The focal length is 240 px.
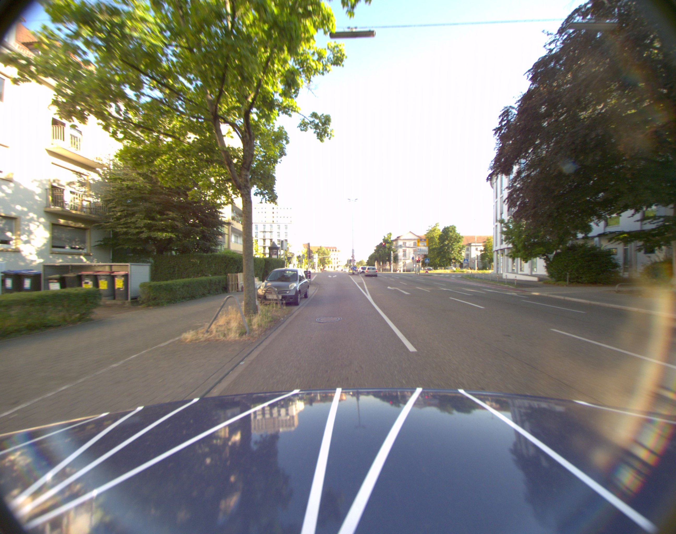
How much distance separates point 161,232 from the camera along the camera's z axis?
13.3 m

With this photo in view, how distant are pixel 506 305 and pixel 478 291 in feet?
23.4

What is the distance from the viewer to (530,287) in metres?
19.7

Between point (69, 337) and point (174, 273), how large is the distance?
9.67m

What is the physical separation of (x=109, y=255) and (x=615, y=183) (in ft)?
86.6

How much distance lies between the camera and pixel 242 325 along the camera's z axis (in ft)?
19.4

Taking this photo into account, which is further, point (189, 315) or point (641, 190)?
point (641, 190)

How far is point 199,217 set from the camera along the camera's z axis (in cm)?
1430

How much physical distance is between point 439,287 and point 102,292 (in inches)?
739

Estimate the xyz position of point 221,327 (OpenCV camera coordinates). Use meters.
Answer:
(-3.05, 1.48, 6.13)

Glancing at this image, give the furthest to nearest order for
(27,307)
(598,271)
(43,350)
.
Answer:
(598,271)
(27,307)
(43,350)

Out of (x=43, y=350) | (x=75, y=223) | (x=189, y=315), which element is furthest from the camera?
(x=75, y=223)

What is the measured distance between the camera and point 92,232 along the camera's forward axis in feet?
43.8

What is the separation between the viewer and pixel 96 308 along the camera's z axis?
6.55 metres

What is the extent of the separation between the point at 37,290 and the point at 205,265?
22.2 ft

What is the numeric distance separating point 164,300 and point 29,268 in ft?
24.9

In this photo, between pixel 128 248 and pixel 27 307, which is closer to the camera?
pixel 27 307

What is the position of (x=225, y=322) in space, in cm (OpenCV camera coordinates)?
(-318, 146, 663)

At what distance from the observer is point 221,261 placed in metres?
14.4

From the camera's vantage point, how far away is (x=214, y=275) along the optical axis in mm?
14561

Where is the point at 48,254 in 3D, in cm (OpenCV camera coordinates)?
(-1398, -72, 1141)

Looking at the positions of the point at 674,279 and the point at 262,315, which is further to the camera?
the point at 674,279

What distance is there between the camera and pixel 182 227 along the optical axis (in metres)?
13.6
